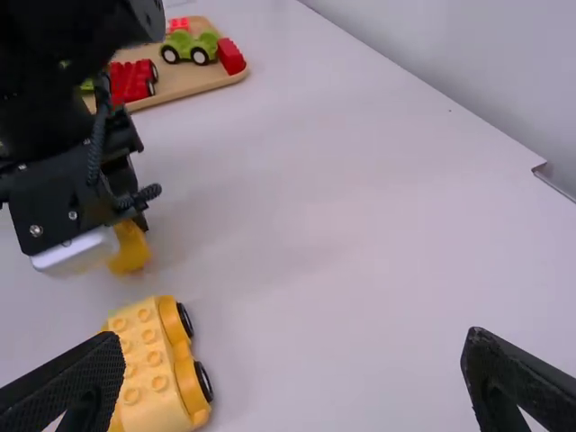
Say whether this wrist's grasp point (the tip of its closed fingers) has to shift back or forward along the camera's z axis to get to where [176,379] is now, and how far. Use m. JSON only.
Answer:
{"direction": "forward", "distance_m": 0.116}

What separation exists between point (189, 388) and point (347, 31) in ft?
2.126

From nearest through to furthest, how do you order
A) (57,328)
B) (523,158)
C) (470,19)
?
(57,328) < (523,158) < (470,19)

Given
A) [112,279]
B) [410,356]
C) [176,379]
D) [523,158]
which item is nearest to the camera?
[176,379]

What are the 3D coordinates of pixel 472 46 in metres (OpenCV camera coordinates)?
(0.226, -0.214, 0.431)

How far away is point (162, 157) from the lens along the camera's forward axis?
404mm

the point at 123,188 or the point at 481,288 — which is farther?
the point at 481,288

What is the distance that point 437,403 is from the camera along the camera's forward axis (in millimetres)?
225

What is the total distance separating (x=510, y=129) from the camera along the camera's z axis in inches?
16.68

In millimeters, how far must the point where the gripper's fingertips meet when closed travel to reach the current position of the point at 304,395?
159

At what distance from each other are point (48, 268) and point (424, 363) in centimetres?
24.1

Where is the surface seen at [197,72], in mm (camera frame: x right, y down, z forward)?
(-138, -222, 528)

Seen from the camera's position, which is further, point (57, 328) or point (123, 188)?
point (57, 328)

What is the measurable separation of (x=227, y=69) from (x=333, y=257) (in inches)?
13.82

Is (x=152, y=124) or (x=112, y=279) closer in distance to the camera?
(x=112, y=279)

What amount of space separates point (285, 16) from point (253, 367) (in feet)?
2.128

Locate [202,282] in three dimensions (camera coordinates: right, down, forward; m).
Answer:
(-0.072, 0.051, 0.293)

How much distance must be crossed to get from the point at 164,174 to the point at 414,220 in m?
0.264

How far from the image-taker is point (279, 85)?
1.631ft

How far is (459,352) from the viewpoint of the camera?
24.5 cm

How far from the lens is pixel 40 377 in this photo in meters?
0.068

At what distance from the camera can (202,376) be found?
0.730ft

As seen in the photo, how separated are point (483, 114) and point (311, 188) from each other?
0.870 feet

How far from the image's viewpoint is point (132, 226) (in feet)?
0.917

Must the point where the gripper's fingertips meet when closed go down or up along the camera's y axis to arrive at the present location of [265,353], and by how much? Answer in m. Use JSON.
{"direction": "down", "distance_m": 0.060}

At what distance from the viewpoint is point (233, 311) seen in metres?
0.274

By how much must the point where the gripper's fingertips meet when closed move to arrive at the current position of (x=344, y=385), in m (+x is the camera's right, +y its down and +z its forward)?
(0.036, 0.076, 0.140)
